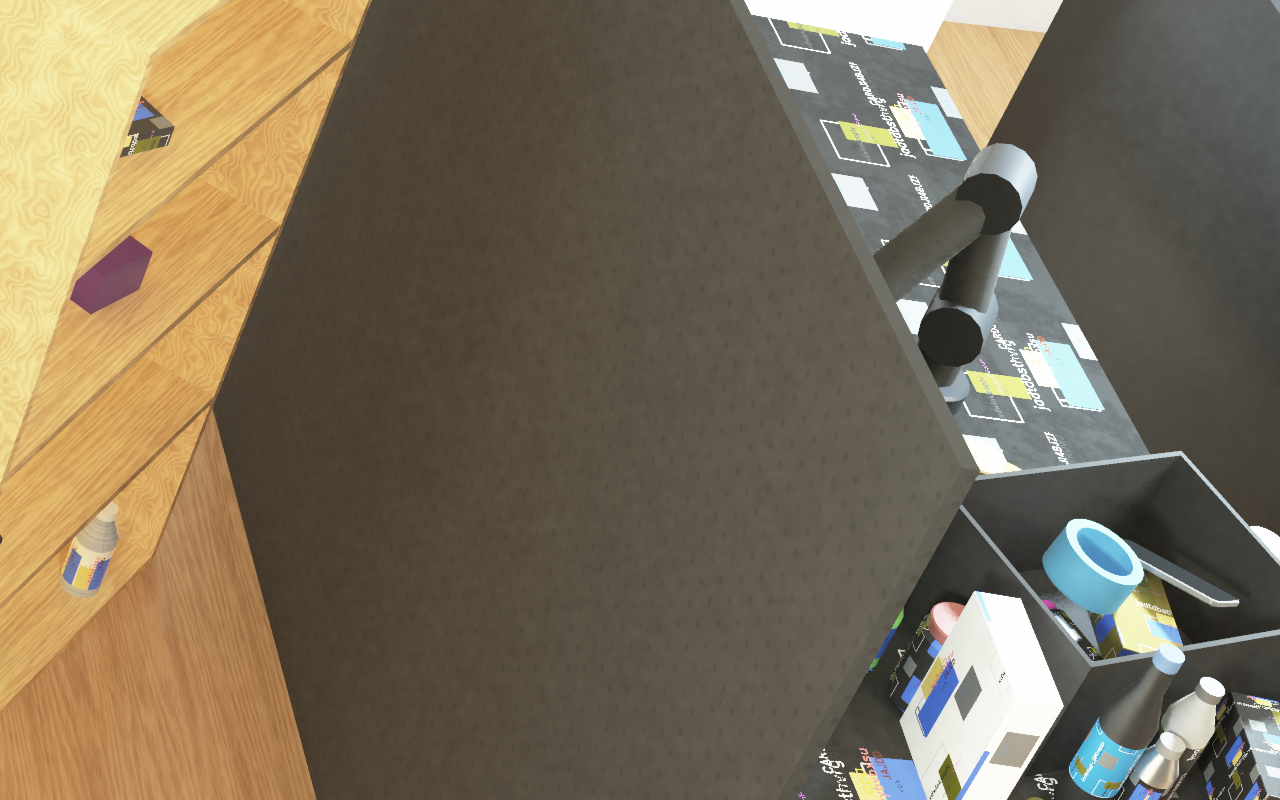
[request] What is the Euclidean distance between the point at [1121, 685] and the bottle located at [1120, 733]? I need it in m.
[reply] About 0.08 m
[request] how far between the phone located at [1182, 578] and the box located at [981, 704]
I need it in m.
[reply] About 0.44 m
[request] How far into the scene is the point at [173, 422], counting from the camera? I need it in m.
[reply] About 4.55 m
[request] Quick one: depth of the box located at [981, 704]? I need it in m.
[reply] About 3.59 m
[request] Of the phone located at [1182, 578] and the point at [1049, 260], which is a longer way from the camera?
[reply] The point at [1049, 260]
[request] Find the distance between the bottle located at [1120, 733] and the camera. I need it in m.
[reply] About 3.67 m
